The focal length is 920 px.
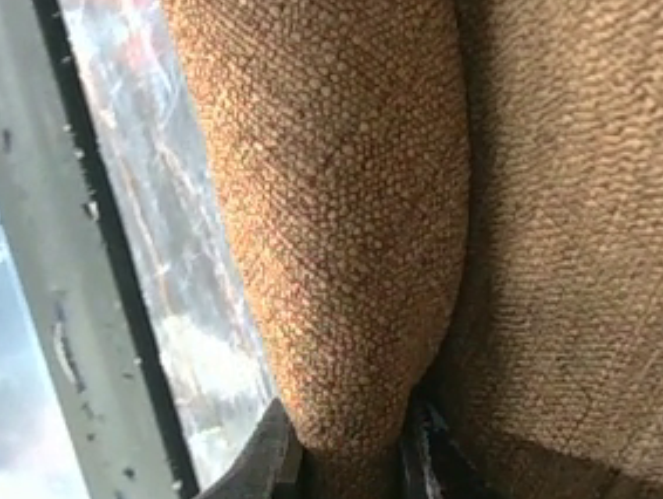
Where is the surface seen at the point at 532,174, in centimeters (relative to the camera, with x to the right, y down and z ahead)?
(2.3, -0.9, 10.6)

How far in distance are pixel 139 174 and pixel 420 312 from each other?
13.7 cm

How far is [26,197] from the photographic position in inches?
12.98

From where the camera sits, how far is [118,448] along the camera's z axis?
1.071ft

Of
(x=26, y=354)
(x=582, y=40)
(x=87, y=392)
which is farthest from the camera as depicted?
(x=26, y=354)

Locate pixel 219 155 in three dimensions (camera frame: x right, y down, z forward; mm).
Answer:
(-14, -11, 114)

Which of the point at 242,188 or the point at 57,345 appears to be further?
the point at 57,345

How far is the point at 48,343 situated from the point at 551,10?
303 mm

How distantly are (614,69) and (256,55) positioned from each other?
0.126 feet

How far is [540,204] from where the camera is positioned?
0.347ft

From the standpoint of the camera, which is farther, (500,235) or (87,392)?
(87,392)

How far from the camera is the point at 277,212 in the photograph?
10.9 centimetres

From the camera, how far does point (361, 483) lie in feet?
0.392

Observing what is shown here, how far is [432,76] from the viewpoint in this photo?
0.346ft

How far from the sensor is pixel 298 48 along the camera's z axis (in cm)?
10.1

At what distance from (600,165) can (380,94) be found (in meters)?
0.025

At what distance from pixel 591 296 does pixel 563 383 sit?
0.044ft

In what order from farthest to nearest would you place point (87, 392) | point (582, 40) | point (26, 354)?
point (26, 354) → point (87, 392) → point (582, 40)

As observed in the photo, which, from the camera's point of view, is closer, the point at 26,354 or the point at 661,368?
the point at 661,368

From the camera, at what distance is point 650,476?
0.338 ft

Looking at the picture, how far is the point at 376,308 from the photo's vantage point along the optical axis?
0.366 feet

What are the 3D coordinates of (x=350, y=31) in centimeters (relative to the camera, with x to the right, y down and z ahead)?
(0.2, -2.3, 10.0)
